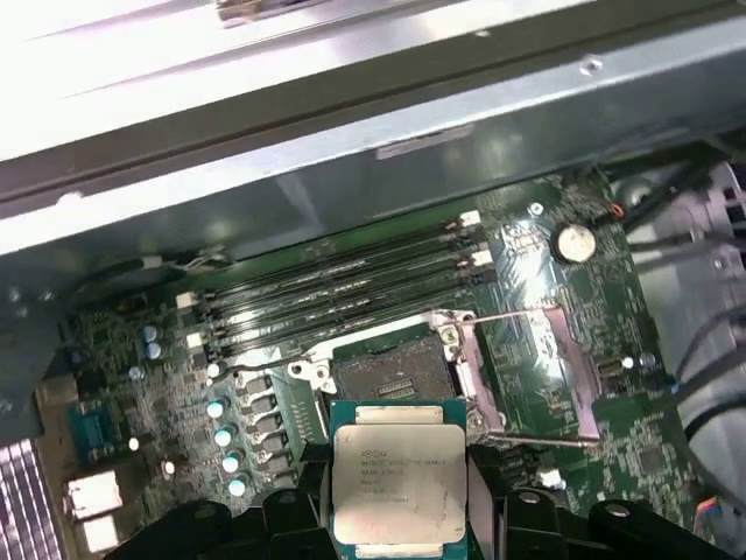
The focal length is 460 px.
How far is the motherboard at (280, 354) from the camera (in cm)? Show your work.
Real size ≈ 31.2 cm
Opposite edges: (68, 357), (657, 351)
Size in the image = √((657 − 68)² + (357 − 351)²) = 589 px
Distance = focal length × real size / size in the image = 460 × 31.2 / 589 = 24.4 cm
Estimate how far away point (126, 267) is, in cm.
19.3
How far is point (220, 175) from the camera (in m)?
0.098
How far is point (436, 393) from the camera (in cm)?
24.2
